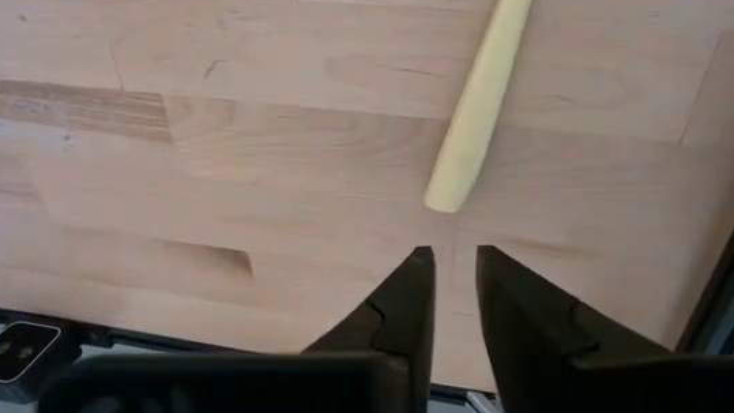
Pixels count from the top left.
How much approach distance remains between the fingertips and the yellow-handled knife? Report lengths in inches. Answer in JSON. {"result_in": 3.9}
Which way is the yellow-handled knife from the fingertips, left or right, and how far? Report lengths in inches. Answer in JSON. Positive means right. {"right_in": 0.8}
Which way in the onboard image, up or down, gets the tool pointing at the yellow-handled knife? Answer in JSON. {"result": "up"}
